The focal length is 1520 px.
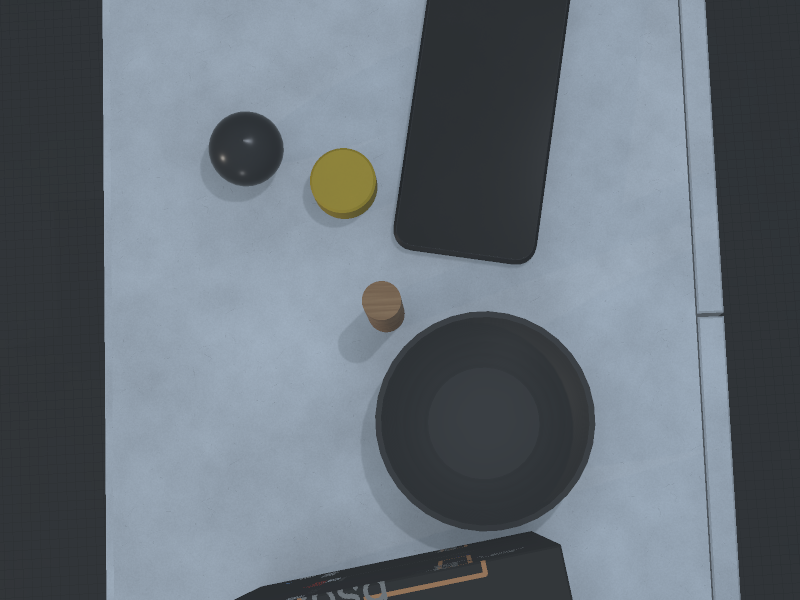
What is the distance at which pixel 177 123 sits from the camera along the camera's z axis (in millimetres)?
830

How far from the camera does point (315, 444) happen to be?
805mm

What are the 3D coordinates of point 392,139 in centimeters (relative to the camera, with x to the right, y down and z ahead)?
(-0.4, -8.7, 82.5)

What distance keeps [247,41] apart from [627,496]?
32.1 cm

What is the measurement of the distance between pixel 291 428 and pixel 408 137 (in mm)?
168

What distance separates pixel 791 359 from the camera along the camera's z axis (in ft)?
6.851

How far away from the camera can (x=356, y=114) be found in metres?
0.827

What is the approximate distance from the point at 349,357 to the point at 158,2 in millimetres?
224

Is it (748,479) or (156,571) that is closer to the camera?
(156,571)

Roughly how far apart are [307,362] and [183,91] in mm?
165

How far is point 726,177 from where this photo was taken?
212.3cm

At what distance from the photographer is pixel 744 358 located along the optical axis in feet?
6.859

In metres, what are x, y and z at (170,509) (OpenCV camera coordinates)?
(-0.122, 0.111, 0.803)

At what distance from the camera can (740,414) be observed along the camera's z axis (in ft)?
6.828

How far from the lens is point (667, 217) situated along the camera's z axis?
0.814 m

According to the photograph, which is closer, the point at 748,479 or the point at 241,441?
the point at 241,441

